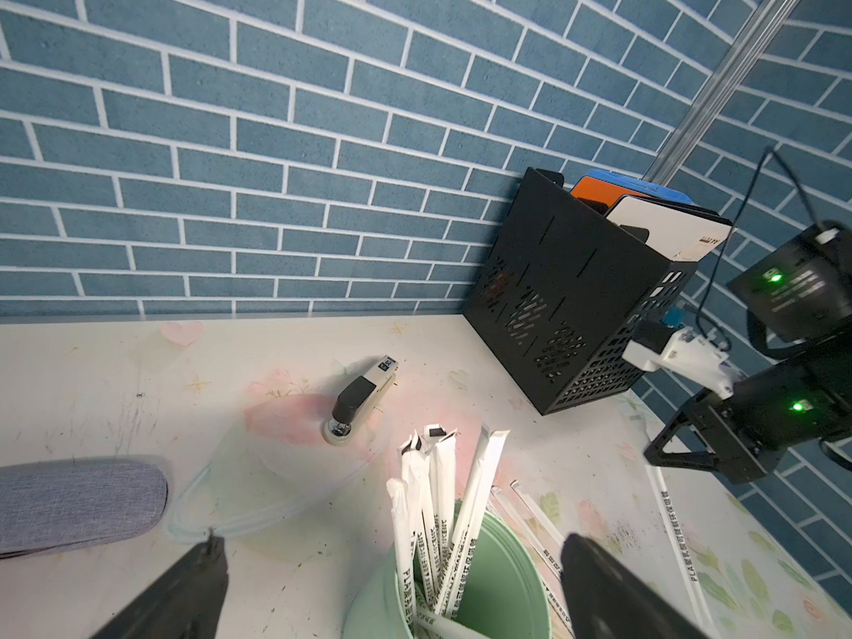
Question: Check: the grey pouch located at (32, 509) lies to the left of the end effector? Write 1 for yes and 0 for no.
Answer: 1

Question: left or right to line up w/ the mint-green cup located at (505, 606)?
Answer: right

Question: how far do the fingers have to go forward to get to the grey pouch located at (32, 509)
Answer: approximately 13.9 cm

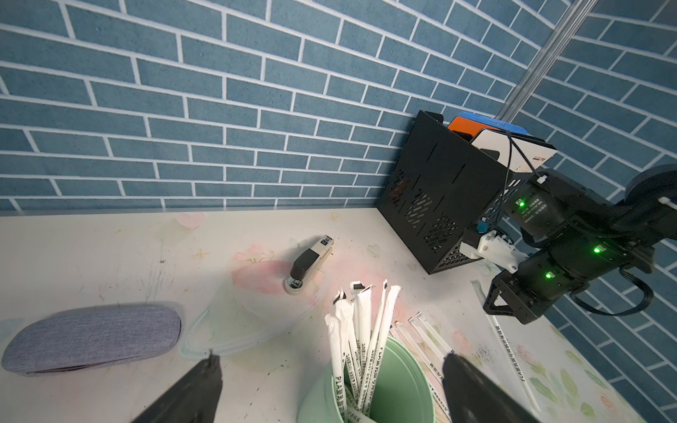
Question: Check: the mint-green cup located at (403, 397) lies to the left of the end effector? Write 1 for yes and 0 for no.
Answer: 0

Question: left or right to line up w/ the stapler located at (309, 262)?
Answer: left

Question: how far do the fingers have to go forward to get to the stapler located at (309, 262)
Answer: approximately 29.2 cm

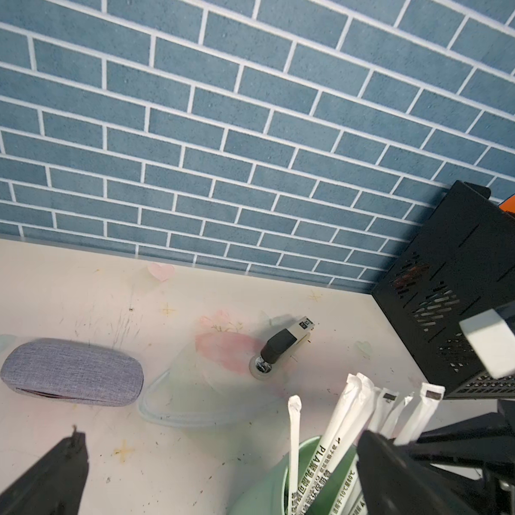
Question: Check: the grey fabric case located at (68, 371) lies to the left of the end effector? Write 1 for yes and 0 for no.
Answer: 1

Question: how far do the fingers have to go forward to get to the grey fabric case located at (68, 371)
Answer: approximately 20.0 cm

